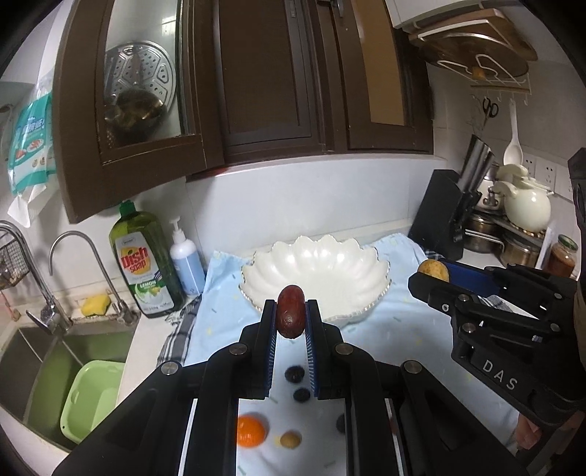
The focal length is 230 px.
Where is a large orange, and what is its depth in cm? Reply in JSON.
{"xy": [251, 433], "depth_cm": 18.6}
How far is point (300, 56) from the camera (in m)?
0.47
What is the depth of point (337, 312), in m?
0.39
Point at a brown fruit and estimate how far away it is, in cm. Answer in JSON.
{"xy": [292, 300], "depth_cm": 11.3}
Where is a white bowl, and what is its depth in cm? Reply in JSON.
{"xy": [347, 278], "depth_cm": 47.0}
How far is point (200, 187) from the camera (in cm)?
44.1
